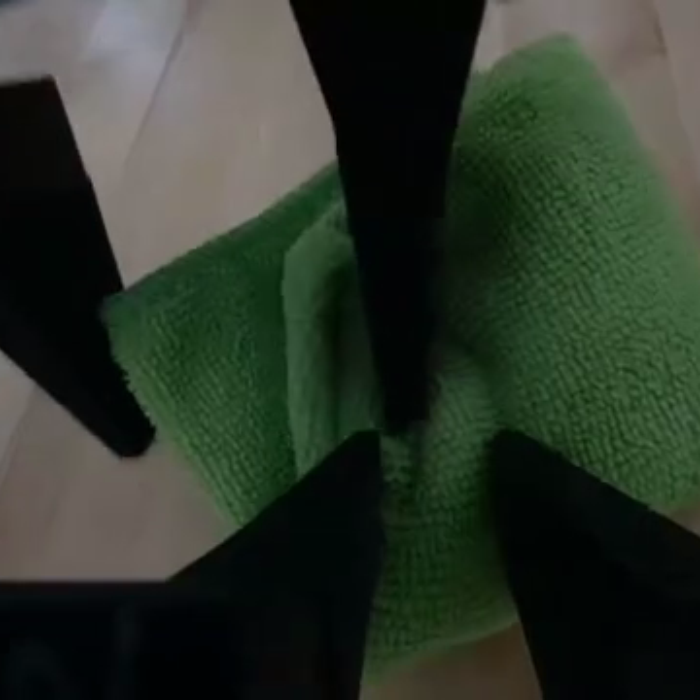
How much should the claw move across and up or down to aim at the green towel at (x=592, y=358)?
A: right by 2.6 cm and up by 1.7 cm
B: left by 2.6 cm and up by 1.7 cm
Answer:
A: right by 2.6 cm and up by 1.7 cm
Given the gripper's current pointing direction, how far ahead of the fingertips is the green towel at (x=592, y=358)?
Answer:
0.9 cm
